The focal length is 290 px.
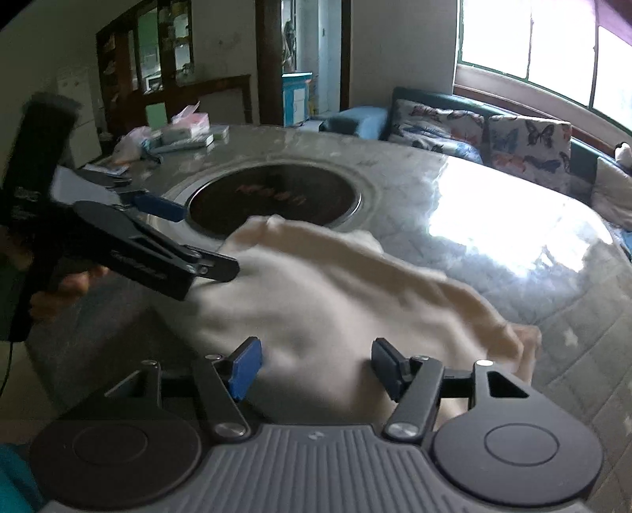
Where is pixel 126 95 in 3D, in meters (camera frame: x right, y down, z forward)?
(-2.529, -2.375, 2.748)

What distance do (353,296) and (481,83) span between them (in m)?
2.666

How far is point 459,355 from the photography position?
159 millimetres

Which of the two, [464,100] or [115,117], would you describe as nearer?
[464,100]

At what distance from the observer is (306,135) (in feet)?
1.988

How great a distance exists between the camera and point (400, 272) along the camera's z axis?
214mm

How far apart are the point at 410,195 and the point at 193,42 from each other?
301.9 cm

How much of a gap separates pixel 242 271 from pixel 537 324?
0.254m

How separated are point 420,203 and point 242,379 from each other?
333mm

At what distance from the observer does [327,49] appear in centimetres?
333.3

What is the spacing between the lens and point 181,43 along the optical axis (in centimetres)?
218.0

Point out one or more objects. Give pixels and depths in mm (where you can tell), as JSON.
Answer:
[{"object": "grey quilted table", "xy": [573, 323]}, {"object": "garment", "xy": [336, 291], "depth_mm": 209}]

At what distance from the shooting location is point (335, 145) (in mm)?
551

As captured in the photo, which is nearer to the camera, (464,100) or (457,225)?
(457,225)

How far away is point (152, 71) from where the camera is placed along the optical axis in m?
2.887

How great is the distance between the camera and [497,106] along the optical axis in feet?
5.531

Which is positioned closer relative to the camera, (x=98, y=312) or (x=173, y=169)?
(x=98, y=312)

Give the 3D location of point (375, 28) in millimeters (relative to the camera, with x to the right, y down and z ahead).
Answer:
(416, -1735, 1501)
